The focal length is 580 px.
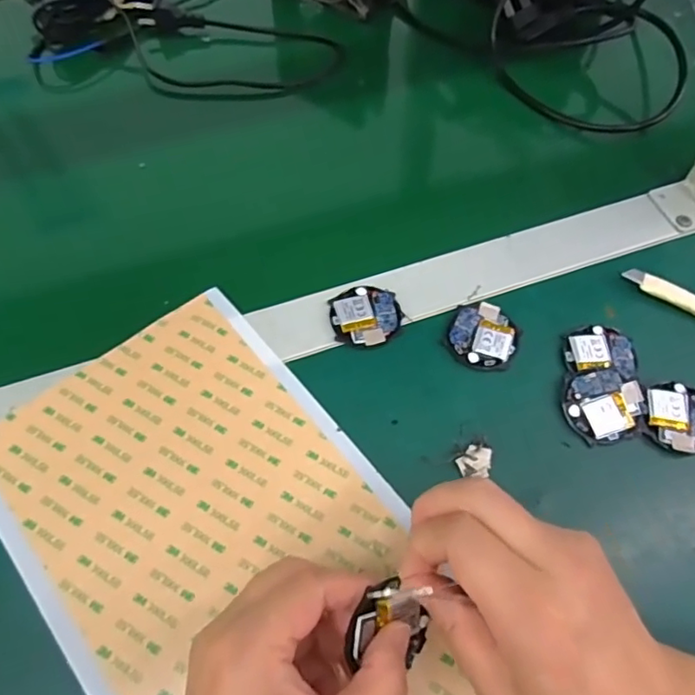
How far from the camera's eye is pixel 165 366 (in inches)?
13.48

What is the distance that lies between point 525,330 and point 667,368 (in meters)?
0.09

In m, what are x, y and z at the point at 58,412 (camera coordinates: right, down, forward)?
(-0.164, 0.037, 0.328)

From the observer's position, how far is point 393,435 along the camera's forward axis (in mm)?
326

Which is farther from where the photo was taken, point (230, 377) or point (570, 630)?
point (230, 377)

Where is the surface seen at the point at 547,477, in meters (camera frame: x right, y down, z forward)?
(0.110, 0.071, 0.318)

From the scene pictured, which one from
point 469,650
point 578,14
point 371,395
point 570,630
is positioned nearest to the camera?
point 570,630

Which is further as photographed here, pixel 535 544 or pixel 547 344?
pixel 547 344

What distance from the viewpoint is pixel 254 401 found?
0.33 m

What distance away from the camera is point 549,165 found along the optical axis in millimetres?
653

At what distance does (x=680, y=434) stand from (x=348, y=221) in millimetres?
442

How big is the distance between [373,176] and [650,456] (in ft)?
1.46

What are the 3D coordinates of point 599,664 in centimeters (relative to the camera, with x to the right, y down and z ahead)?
(8.8, 11.0, 20.0)

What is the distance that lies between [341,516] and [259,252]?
17.48 inches

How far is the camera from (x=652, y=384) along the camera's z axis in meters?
0.34

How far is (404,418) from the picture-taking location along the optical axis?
0.33 metres

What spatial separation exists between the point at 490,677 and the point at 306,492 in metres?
0.13

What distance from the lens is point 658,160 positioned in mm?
577

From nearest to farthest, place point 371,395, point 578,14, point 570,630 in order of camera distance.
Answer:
point 570,630, point 371,395, point 578,14

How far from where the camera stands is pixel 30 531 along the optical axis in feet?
0.97

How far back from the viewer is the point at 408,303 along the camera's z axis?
36.5cm

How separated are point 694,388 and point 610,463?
7.3cm
